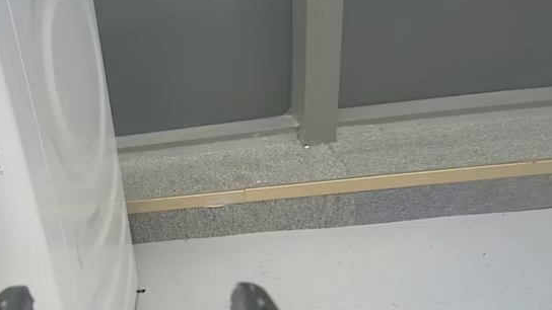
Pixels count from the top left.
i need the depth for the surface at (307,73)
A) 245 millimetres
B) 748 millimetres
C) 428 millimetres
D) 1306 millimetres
D) 1306 millimetres
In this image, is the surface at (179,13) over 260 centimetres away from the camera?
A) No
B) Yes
A) No
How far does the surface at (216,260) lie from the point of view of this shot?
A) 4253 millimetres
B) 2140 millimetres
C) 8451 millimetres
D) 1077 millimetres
D) 1077 millimetres
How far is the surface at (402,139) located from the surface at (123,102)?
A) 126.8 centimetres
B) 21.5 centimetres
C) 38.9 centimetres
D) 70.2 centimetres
D) 70.2 centimetres
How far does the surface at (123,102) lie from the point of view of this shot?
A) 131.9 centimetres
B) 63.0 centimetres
A) 131.9 centimetres
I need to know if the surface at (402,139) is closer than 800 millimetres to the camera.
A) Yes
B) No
B) No
